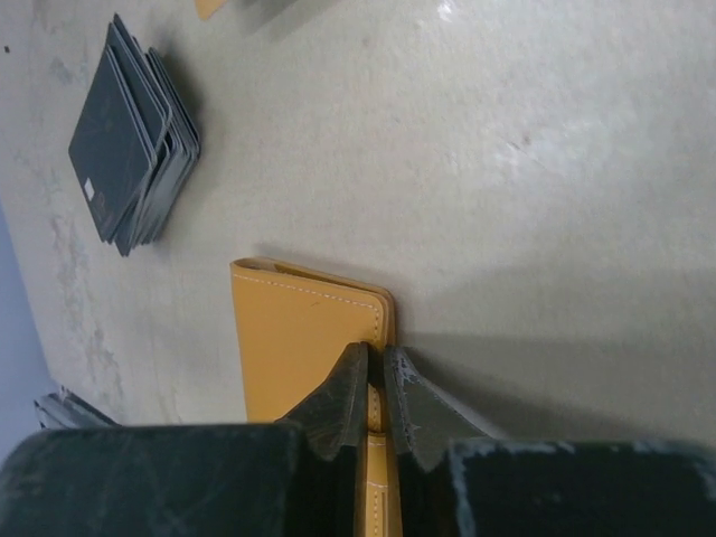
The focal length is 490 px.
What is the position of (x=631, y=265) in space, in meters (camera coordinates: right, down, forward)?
(0.058, -0.001, 0.099)

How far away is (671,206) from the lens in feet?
0.30

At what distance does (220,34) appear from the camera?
7.25 inches

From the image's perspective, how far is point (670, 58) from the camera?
86 millimetres

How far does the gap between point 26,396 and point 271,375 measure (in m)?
0.58

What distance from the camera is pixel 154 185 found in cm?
21.4

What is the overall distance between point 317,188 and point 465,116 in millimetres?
62

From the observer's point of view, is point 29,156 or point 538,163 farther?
point 29,156

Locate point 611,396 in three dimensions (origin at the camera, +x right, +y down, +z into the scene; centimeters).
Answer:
(5.9, 3.0, 10.8)

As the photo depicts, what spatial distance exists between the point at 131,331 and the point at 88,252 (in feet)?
0.24

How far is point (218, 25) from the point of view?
0.18m

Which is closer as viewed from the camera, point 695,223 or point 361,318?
point 695,223

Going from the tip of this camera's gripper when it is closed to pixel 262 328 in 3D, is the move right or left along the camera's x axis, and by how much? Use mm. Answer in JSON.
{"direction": "left", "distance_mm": 42}

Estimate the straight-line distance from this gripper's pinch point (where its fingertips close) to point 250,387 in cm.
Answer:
7.5

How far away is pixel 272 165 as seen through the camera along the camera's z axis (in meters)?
0.18

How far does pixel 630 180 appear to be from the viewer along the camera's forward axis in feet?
0.31

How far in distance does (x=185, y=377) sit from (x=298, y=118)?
0.18 meters

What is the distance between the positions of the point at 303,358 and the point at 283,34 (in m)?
0.11

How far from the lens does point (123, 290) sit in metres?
0.32

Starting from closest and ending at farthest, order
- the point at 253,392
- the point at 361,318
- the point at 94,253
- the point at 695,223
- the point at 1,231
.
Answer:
the point at 695,223 < the point at 361,318 < the point at 253,392 < the point at 94,253 < the point at 1,231

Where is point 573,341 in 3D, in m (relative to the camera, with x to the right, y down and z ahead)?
(0.051, 0.017, 0.112)

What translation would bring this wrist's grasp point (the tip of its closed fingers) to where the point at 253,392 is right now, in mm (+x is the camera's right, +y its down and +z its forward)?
(-49, 22, 51)

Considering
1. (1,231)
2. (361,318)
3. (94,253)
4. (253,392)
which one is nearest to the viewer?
(361,318)

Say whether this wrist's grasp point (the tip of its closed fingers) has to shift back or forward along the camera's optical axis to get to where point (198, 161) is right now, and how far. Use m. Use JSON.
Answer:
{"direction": "forward", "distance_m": 0.069}

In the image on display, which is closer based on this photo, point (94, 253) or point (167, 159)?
point (167, 159)

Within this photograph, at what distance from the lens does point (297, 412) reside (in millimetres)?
91

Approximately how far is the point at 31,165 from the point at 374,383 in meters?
0.42
